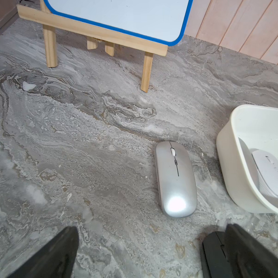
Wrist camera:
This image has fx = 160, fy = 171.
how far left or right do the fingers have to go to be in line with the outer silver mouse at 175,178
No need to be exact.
3 cm to the right.
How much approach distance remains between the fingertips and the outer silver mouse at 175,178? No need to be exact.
Looks like 11 cm.
